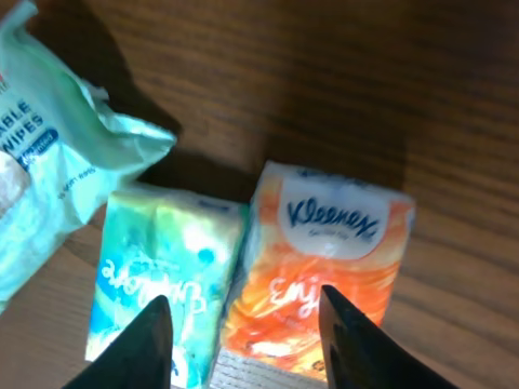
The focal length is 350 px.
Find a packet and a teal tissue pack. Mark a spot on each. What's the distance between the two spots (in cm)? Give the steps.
Packet: pixel (35, 150), depth ≈ 12.0 cm
Teal tissue pack: pixel (171, 228), depth ≈ 12.7 cm
Difference across the image ≈ 5.3 cm
Depth difference = 12.7 - 12.0 = 0.7 cm
Total distance = √(difference across the image² + depth difference²) = √(5.3² + 0.7²) = 5.3 cm
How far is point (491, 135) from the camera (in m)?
0.131
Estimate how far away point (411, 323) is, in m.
0.147
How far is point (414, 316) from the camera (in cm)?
14.6
